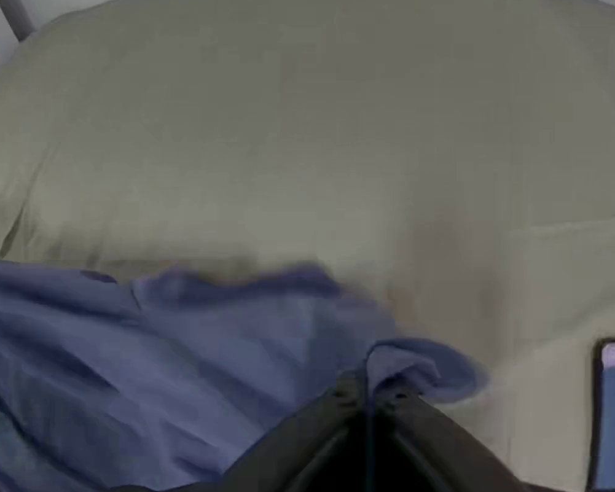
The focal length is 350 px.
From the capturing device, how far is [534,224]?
26.8 centimetres

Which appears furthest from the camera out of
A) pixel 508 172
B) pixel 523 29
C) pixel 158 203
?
pixel 523 29

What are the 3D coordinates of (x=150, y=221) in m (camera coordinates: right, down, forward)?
(-0.165, -0.023, 0.345)

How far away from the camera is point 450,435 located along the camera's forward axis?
67mm

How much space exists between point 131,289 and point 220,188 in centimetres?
14.0

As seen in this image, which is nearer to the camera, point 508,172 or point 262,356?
point 262,356

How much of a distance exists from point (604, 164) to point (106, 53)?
0.88 metres

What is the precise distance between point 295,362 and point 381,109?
0.937 ft

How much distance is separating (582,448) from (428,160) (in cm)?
29.8

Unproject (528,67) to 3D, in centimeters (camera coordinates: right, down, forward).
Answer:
(29.6, -24.7, 36.9)

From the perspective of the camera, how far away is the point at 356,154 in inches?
13.35

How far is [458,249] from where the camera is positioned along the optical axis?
0.28m

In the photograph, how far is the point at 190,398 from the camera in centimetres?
21.7

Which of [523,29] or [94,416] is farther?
[523,29]

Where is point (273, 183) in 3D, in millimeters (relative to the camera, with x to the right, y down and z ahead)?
(-35, -61, 340)

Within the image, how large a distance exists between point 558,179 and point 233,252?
0.33m

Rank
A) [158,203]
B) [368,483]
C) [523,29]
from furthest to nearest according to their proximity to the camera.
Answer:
[523,29] → [158,203] → [368,483]

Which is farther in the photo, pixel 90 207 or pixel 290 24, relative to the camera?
pixel 290 24

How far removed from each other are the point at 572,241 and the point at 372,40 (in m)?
0.39

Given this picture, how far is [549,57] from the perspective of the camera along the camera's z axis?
37.6cm

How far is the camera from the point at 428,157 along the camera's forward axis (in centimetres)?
32.2

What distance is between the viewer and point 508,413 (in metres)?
0.21

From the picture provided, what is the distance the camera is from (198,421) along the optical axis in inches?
8.36
